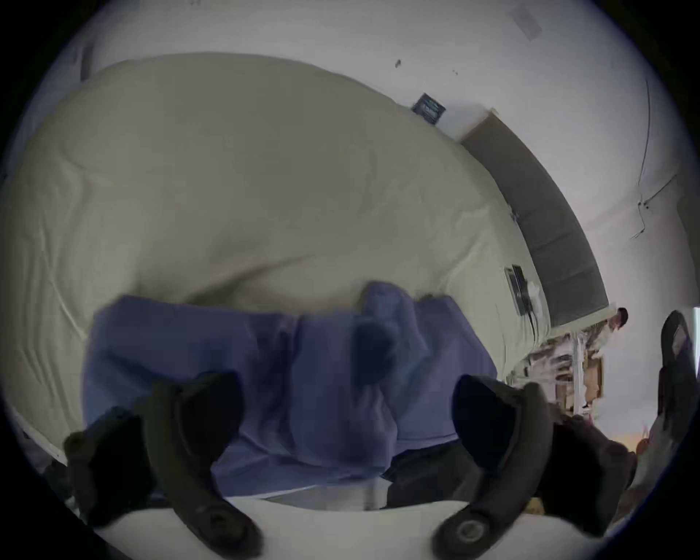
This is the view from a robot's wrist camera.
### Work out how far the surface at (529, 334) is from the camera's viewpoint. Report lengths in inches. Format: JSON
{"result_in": 15.6}

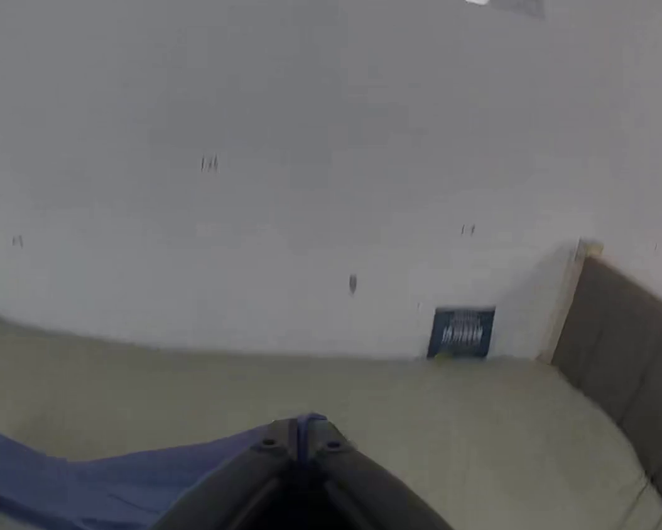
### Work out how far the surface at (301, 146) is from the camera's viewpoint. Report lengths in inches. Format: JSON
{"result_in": 29.2}

